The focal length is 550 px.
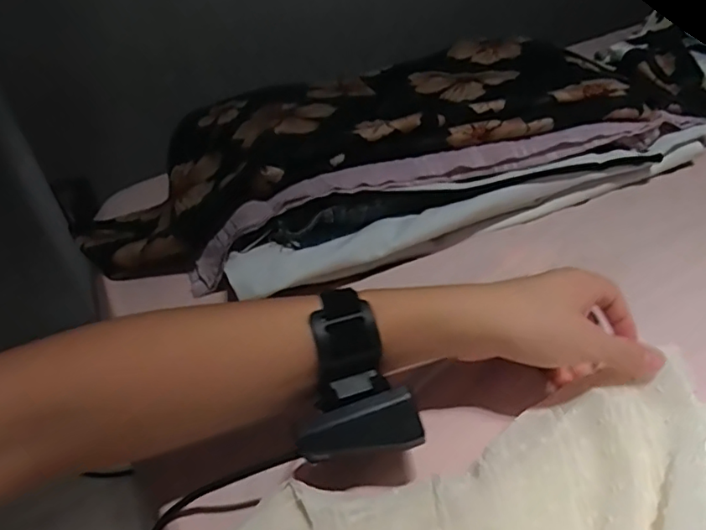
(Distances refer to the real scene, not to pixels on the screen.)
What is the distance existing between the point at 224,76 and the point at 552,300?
1.024 meters

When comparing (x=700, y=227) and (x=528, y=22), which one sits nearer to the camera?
(x=700, y=227)

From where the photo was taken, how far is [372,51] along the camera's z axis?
134.1 cm

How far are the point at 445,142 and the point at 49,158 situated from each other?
30.74 inches

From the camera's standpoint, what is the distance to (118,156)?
108.8 cm

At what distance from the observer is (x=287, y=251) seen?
1.598 feet

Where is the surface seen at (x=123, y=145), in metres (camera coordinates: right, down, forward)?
(-0.454, -0.237, 1.086)

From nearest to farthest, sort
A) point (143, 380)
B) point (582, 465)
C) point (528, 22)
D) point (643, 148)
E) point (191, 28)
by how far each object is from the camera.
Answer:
point (143, 380) → point (582, 465) → point (643, 148) → point (191, 28) → point (528, 22)

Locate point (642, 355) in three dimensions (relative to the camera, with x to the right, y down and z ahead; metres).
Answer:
(0.182, 0.057, 0.344)

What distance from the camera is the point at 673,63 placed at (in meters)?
0.740

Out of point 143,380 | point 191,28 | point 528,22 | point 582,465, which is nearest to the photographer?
point 143,380

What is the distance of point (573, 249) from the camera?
1.654 ft

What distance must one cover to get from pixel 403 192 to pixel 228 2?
2.508ft

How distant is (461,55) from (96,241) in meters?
0.506

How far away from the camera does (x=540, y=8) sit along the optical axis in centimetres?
139.5

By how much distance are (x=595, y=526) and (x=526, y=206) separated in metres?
0.331

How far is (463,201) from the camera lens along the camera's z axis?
52.7 centimetres

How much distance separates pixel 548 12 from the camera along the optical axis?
4.577ft

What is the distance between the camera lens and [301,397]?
32.2cm

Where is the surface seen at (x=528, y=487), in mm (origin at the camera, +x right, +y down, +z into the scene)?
(100, 127, 312)

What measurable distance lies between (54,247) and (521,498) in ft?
3.794

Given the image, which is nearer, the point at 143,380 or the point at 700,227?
the point at 143,380

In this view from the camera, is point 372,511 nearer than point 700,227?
Yes
